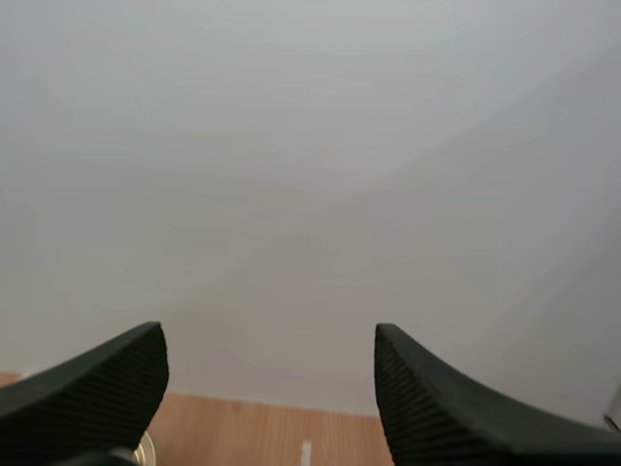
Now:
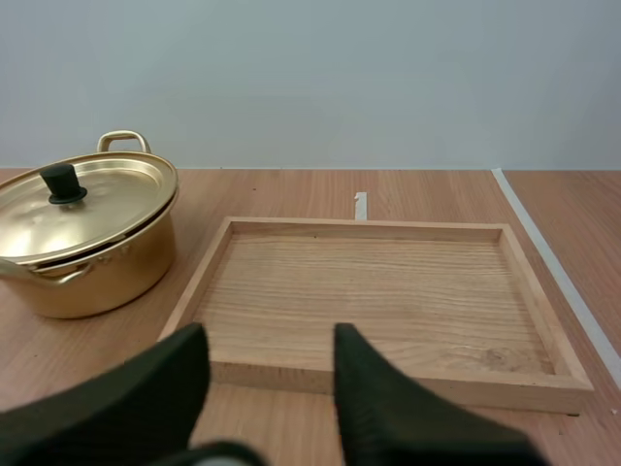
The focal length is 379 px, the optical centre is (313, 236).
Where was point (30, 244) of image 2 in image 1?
out of view
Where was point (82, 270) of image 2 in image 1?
out of view
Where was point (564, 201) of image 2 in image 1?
hidden
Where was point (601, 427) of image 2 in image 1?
out of view
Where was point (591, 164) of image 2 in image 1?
hidden
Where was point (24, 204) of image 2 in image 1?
out of view
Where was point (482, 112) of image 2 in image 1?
hidden
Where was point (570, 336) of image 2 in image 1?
out of view
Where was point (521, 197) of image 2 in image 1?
hidden
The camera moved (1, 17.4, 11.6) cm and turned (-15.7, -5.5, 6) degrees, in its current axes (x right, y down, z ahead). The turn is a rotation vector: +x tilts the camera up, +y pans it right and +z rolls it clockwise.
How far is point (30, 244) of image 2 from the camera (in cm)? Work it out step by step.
Match in image 1: out of view, so can't triangulate
Depth by eye ≈ 26.3 cm
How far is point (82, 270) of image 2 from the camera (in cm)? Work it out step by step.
Match in image 1: out of view, so can't triangulate
Depth by eye ≈ 25.9 cm
